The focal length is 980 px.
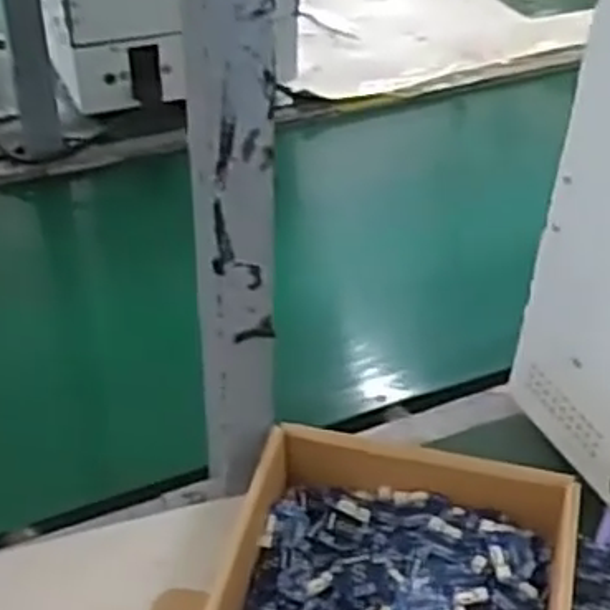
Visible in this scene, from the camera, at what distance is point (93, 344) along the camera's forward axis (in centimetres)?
103.8

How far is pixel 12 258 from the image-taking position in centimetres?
103.1

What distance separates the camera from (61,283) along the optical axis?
998mm

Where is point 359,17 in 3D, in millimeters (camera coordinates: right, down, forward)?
(64, -331, 1169)

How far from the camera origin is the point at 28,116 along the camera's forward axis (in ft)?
2.882

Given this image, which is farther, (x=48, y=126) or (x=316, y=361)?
(x=316, y=361)

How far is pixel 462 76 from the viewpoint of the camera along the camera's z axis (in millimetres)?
1038

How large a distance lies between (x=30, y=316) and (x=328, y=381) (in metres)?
0.387

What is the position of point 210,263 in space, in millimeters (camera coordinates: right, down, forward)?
(-44, -19, 463)

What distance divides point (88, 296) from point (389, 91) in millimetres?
371

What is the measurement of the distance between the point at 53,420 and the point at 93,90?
361 millimetres

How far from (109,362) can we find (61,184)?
0.220 m

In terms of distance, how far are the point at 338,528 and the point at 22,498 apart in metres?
0.609

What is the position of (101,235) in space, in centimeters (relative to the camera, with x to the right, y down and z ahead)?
(-20.4, -6.8, 99.7)

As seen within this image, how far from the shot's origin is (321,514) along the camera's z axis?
0.518 metres

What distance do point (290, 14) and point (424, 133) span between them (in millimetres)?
394

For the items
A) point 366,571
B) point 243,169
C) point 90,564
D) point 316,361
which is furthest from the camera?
point 316,361

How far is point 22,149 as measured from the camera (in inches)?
35.54

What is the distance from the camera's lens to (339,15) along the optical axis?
3.860 ft

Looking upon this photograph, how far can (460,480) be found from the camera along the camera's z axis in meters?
0.528

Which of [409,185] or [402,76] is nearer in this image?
[402,76]

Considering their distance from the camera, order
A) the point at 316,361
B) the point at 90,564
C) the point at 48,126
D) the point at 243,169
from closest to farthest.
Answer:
the point at 243,169
the point at 90,564
the point at 48,126
the point at 316,361

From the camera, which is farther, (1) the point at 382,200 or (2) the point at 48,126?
(1) the point at 382,200
